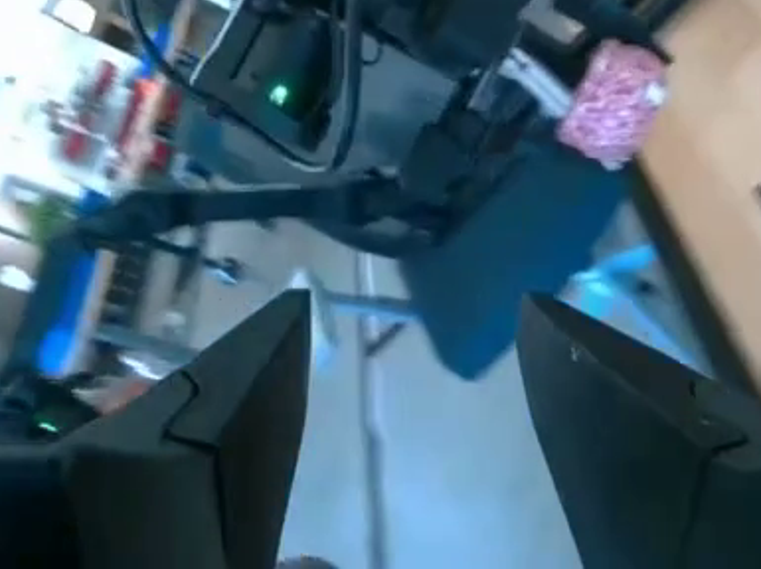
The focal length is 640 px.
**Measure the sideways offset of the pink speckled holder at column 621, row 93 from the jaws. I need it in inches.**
5.1 inches to the right

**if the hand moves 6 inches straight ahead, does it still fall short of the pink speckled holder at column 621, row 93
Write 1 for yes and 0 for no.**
1

